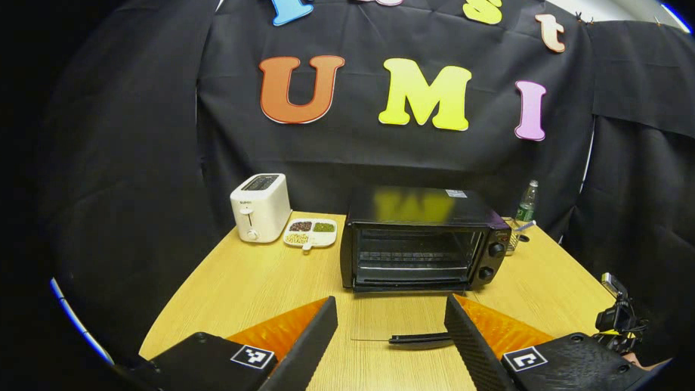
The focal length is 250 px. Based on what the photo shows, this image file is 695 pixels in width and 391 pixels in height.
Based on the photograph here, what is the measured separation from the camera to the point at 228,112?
2.381ft

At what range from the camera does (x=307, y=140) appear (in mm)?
783

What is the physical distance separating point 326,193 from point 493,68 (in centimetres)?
82.3

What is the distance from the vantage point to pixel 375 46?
0.676 meters

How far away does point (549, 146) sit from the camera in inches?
27.97

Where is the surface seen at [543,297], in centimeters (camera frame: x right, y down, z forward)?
(41.3, 26.0, 35.2)

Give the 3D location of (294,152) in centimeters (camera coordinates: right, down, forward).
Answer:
(-18.2, -16.3, 79.5)

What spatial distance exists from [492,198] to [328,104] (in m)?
0.722

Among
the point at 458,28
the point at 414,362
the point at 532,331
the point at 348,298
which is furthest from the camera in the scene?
the point at 458,28

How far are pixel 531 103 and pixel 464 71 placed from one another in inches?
12.25

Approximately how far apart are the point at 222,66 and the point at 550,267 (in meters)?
1.248

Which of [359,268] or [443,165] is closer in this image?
[359,268]

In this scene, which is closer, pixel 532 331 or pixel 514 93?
pixel 532 331

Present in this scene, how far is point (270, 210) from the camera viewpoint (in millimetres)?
580

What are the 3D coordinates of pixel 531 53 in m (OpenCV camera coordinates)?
(0.697, -0.688, 0.602)

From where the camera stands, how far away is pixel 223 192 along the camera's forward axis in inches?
32.30

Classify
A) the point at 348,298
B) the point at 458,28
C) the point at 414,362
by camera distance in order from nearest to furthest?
1. the point at 414,362
2. the point at 348,298
3. the point at 458,28

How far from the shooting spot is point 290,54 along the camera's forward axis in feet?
2.258

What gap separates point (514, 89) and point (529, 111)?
0.115 m

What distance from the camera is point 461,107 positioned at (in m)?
0.728

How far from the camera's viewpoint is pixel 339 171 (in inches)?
31.92

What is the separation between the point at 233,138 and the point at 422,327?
82.6 cm
